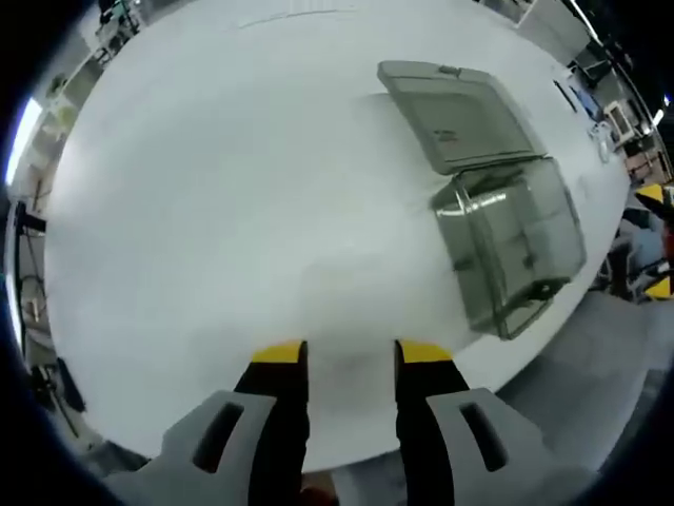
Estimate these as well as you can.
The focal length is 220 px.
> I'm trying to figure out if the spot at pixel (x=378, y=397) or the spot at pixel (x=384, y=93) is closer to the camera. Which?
Looks like the spot at pixel (x=378, y=397).
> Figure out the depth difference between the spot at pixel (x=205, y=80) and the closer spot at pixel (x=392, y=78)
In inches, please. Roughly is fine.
Approximately 1 inch.
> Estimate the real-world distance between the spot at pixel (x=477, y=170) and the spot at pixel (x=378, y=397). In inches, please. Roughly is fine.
Roughly 7 inches.
